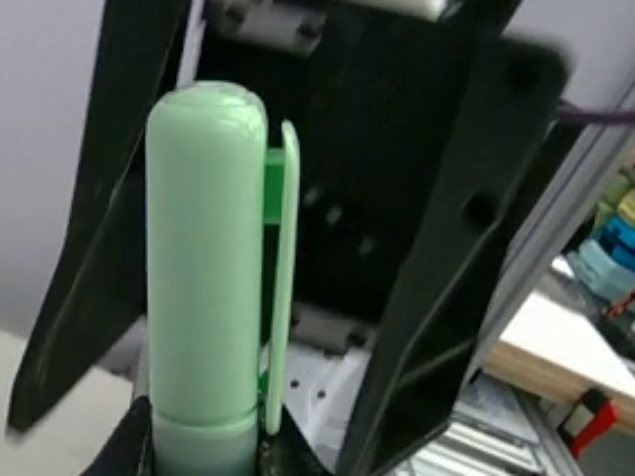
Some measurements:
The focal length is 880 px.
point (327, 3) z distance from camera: 0.232 m.
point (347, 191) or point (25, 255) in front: Point (347, 191).
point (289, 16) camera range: 0.234 m.
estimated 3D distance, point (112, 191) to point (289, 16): 0.067 m.
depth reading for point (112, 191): 0.210 m.
